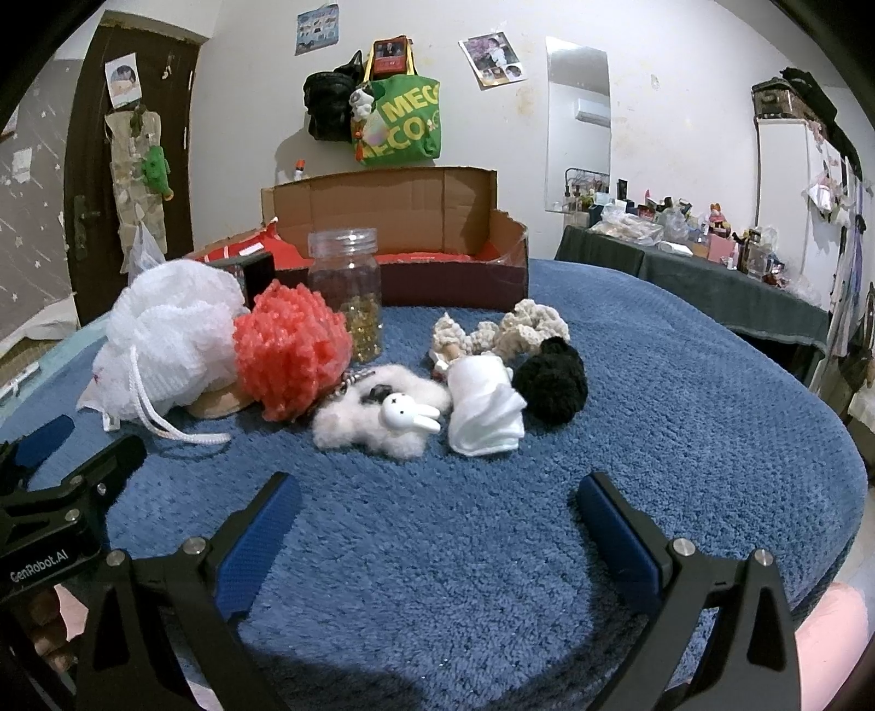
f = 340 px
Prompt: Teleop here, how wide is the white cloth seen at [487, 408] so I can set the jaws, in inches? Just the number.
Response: 1.1

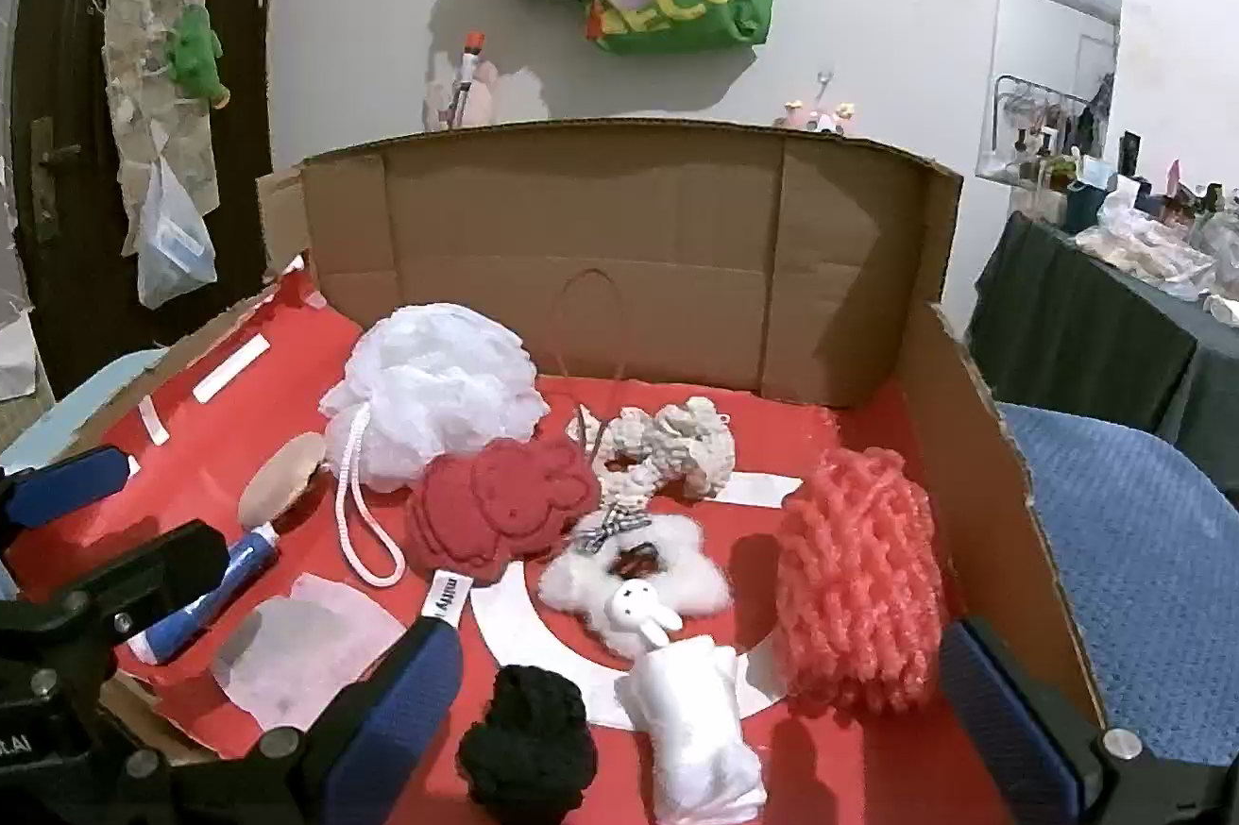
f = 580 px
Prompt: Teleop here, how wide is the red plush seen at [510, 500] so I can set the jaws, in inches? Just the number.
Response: 1.5

